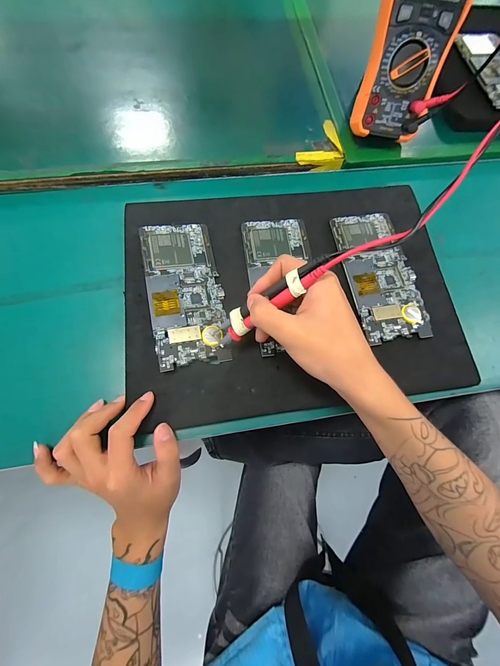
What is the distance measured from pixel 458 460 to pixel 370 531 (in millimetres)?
282

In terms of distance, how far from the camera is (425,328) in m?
0.307

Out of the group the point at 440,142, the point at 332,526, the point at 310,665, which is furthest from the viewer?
the point at 332,526

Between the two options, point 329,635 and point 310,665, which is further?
point 329,635

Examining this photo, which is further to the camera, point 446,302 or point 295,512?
point 295,512

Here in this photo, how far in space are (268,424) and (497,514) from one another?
0.192 meters

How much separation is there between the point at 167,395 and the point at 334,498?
86.4cm

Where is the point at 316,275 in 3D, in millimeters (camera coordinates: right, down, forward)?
(48, -42, 219)

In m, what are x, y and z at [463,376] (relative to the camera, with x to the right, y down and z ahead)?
(0.215, 0.044, 0.303)

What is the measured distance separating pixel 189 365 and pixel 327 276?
0.490 feet

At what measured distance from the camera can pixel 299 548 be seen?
1.376 feet

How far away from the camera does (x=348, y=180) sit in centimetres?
42.7

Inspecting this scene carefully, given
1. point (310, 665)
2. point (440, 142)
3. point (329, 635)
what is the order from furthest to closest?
point (440, 142)
point (329, 635)
point (310, 665)

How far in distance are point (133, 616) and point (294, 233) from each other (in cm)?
40.3

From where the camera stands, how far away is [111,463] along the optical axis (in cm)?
24.3

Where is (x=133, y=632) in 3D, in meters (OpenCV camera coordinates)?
(-0.104, 0.267, 0.269)

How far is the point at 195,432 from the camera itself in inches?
10.99

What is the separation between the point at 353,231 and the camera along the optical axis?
1.119 ft

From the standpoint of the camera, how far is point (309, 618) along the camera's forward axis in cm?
35.6

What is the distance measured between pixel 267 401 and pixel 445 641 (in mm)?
362

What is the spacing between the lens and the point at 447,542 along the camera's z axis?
25.7cm

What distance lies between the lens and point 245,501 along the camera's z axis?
465 mm
